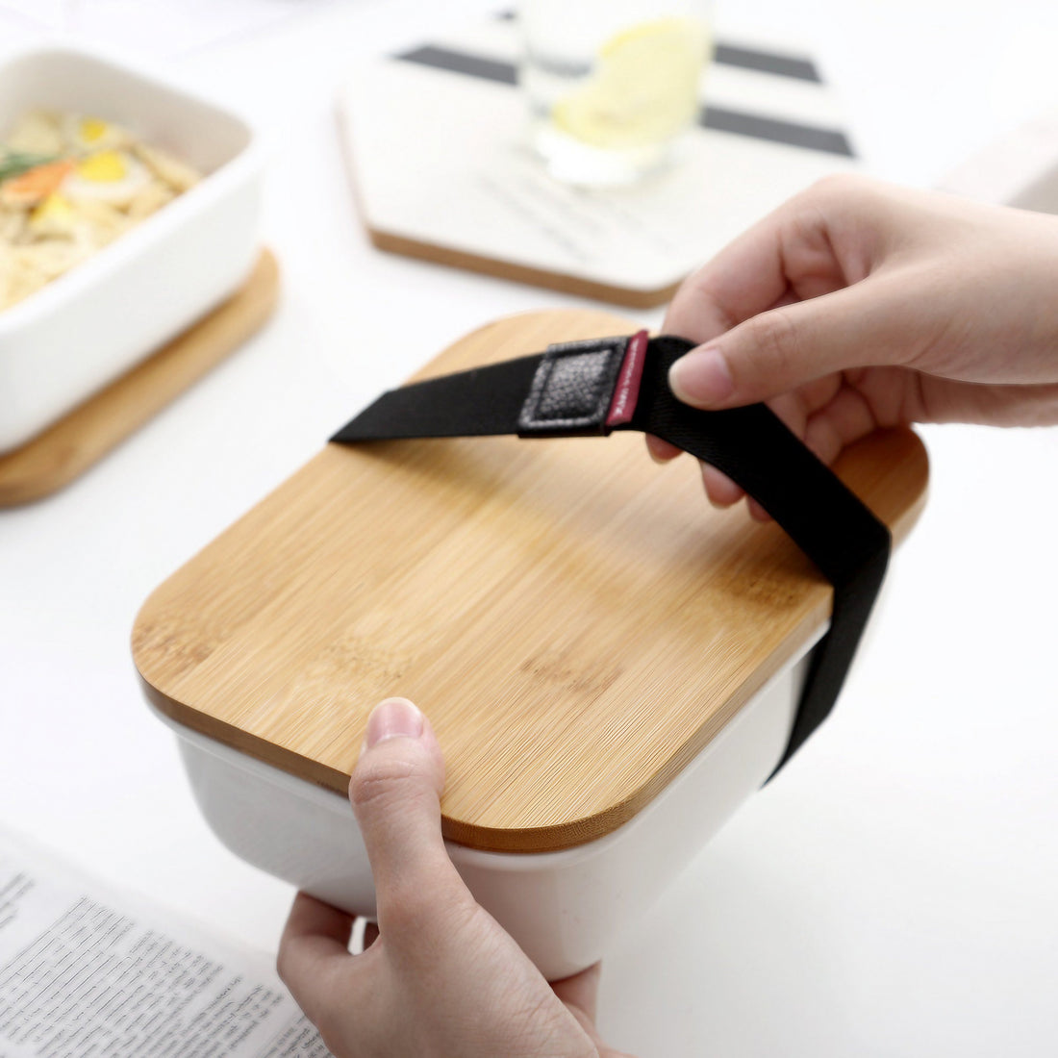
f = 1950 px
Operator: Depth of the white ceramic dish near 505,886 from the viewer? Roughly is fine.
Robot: Somewhere near 42 centimetres.
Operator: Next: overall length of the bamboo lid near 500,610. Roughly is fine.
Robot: I'd guess 18 centimetres.
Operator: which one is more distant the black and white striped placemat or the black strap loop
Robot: The black and white striped placemat is further.
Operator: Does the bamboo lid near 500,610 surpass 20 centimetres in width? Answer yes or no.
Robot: No
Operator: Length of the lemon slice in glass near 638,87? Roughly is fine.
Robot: I'd say 6 centimetres.
